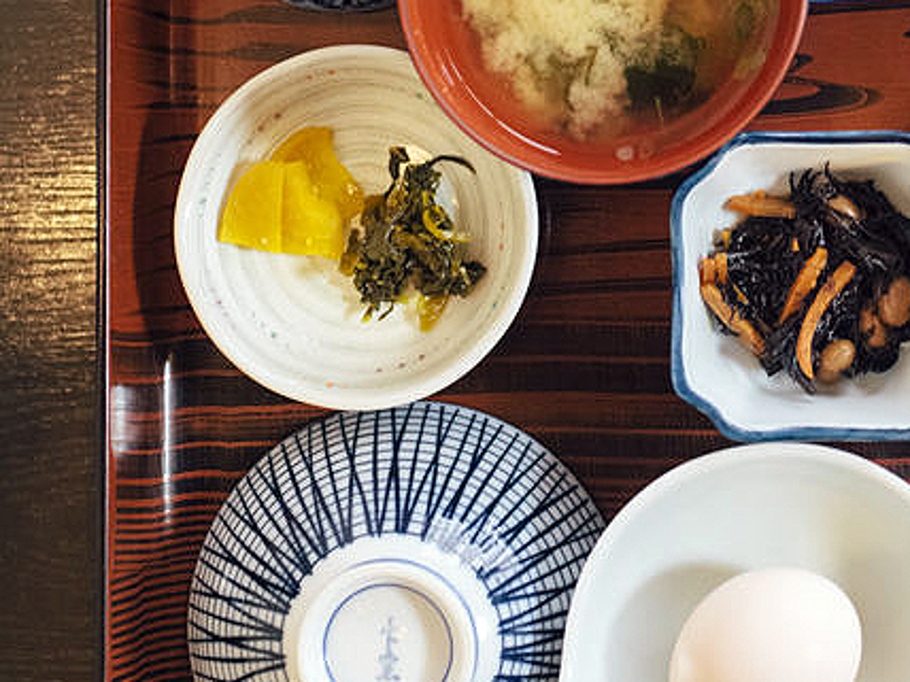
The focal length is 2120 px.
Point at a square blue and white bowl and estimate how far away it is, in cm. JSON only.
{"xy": [849, 396], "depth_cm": 60.4}
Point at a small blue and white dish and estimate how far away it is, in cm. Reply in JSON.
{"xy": [392, 619], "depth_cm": 59.2}
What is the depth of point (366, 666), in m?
0.59
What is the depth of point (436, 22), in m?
0.59
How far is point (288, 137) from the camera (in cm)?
63.3
